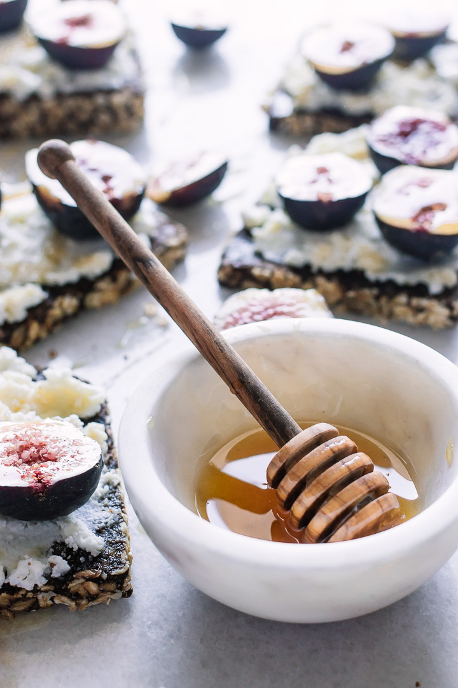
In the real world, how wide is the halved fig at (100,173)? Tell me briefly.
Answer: 0.043 metres or so.
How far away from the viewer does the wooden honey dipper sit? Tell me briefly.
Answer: 0.299 metres or so.
